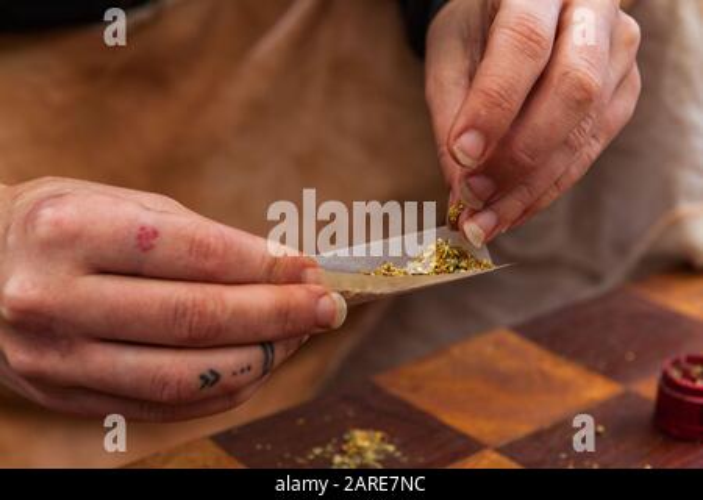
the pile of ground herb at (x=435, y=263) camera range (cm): 41.5
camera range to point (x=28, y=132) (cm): 51.3
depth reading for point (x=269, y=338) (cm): 35.6
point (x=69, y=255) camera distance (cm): 33.7
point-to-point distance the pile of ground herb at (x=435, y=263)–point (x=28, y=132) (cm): 17.3
